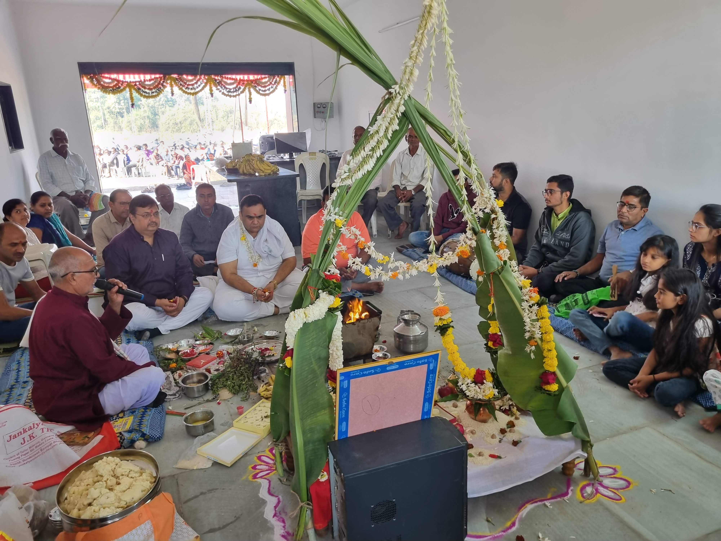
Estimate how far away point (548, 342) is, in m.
1.920
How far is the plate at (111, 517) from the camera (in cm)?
202.3
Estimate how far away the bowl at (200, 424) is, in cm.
248.3
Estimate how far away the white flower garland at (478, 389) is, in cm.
214.0
